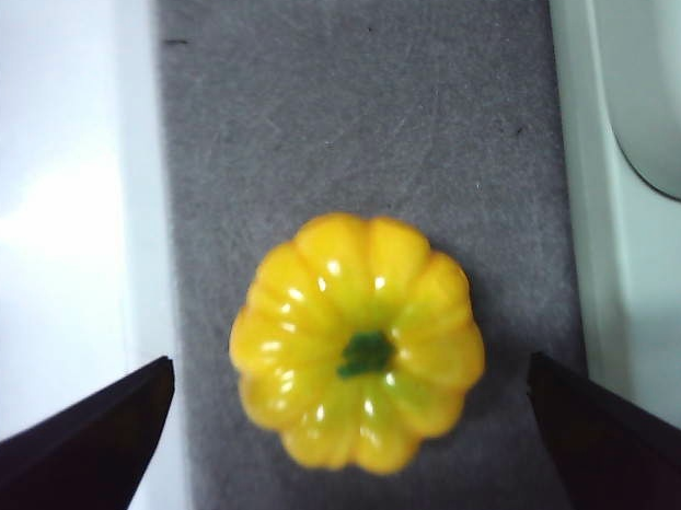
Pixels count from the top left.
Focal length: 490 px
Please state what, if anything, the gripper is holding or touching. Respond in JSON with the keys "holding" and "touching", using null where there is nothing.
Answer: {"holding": null, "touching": null}
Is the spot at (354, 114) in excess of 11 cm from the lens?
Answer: Yes
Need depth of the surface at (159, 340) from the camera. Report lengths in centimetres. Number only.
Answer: 19.3
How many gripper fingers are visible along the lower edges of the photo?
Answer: Two gripper fingers
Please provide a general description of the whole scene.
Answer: A glossy, ribbed, yellow-orange object resembling a small pumpkin, with a green stem at its centre, rests on a dark grey surface. Pale areas border the grey surface on the left and right, with a bright reflection on the left. Two dark gripper fingers extend into view from the lower corners.
